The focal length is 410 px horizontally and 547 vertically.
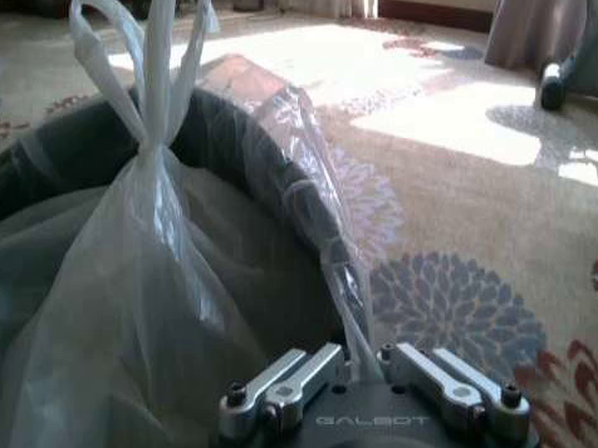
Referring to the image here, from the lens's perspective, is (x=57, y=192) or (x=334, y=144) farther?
(x=334, y=144)

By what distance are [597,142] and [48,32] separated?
270.0cm

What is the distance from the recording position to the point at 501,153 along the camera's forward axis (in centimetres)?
123.6

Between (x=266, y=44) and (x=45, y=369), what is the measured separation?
213.8cm

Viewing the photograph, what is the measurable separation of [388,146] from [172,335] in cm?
119.6

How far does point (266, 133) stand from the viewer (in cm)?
19.5

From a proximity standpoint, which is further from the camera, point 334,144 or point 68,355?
point 334,144

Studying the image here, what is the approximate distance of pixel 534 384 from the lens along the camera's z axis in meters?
0.651

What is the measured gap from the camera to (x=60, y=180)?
0.221 meters

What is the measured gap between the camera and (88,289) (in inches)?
6.41

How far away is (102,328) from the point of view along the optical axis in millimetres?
157

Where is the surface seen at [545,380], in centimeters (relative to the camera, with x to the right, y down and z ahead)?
(41.6, 19.9, 65.3)

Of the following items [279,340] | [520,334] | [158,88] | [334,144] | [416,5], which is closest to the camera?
[279,340]

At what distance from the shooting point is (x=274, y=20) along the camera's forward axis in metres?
2.549

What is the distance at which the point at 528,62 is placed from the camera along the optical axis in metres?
1.832

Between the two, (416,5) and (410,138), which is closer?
(410,138)

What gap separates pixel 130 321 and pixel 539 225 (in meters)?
1.040

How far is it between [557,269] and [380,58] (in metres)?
1.338

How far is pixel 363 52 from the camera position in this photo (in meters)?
2.053

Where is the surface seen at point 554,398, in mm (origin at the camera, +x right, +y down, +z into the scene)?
(416, 213, 630)

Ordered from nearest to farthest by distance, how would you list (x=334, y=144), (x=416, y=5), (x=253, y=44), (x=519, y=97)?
(x=334, y=144) → (x=519, y=97) → (x=253, y=44) → (x=416, y=5)

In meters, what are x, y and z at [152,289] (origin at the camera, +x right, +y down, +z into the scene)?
(-0.054, 0.018, 0.161)

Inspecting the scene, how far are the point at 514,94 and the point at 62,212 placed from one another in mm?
1760
